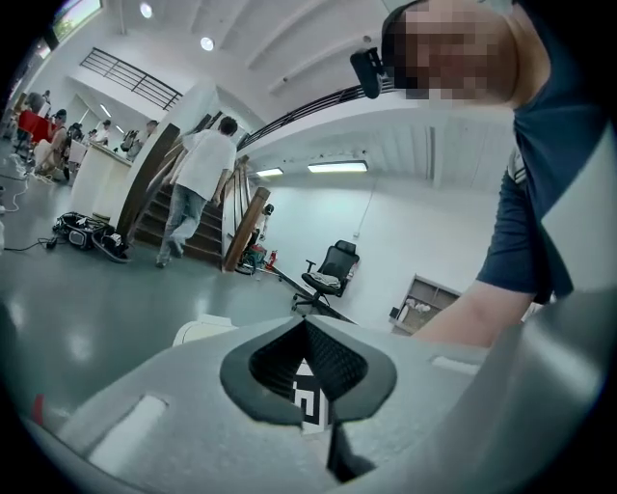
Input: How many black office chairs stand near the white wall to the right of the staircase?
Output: One chair
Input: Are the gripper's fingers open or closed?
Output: The gripper's fingers look closed, with their tips close together.
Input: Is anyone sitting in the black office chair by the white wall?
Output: No, nobody is sitting in the black office chair.
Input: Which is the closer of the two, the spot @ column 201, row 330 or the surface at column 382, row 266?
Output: the spot @ column 201, row 330
